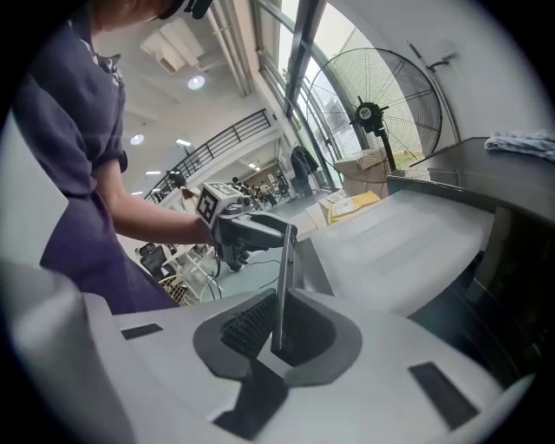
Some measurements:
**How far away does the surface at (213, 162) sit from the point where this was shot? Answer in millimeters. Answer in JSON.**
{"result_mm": 4599}

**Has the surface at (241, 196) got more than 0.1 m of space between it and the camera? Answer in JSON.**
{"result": true}

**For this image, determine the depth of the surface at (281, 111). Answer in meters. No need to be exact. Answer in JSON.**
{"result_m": 3.33}

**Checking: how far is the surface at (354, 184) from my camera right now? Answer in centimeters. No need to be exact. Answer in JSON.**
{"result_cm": 127}

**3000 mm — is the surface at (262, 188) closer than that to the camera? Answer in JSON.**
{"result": false}

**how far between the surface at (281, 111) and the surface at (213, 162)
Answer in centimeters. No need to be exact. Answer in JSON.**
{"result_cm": 314}

